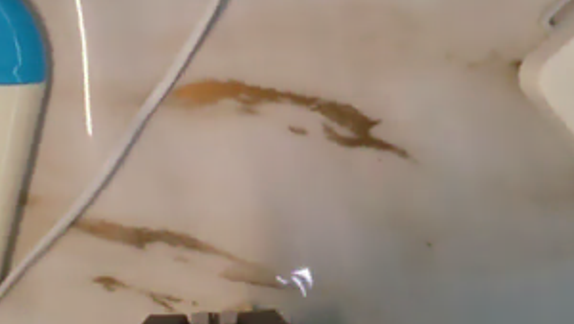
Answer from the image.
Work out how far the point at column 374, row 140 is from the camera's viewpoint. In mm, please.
Roughly 399 mm.
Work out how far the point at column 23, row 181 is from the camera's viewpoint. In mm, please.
Roughly 384 mm.
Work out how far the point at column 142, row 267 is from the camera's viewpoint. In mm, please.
Roughly 398 mm.
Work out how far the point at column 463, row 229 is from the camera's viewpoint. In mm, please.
Roughly 410 mm.
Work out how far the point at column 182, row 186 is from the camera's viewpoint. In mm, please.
Roughly 394 mm.
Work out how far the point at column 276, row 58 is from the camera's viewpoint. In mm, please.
Roughly 388 mm.
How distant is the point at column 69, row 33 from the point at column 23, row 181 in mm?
Roughly 70 mm.
